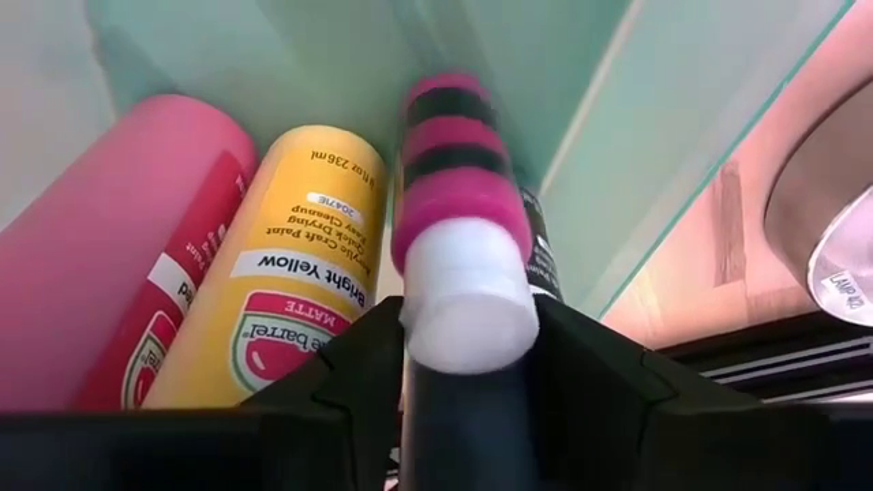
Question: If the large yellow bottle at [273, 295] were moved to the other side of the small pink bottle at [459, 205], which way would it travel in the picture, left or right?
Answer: right

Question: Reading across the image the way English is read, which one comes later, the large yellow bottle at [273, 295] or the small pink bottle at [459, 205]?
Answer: the small pink bottle

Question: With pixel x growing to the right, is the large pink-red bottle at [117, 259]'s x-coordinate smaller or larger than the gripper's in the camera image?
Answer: smaller

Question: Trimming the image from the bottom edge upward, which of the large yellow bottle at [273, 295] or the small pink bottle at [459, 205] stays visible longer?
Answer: the small pink bottle

